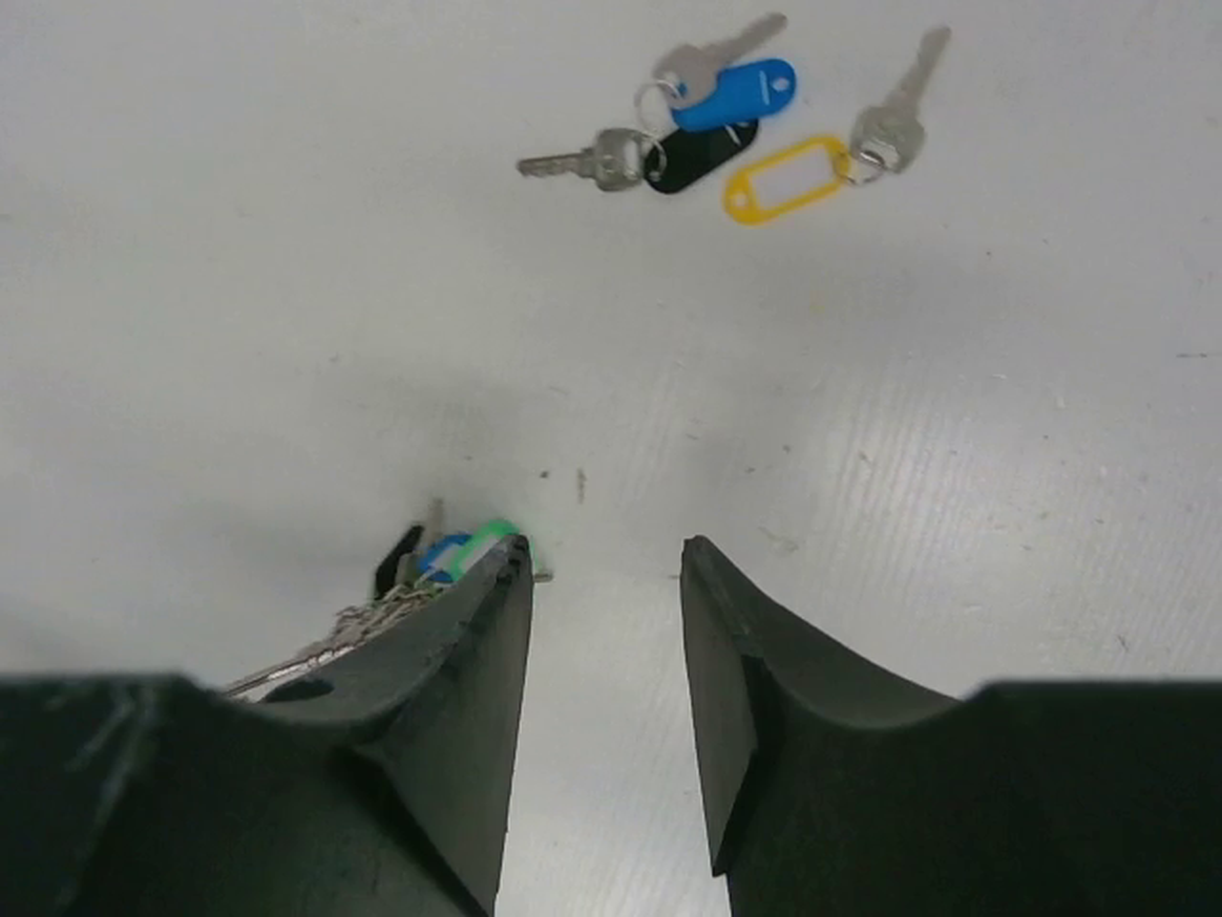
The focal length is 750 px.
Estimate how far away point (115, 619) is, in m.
0.375
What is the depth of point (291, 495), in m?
0.345
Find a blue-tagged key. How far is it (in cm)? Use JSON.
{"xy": [753, 90], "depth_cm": 28.0}
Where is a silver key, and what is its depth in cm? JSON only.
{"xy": [690, 67], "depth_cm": 28.6}
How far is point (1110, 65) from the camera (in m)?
0.257
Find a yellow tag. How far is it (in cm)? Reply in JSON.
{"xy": [745, 190], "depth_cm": 28.8}
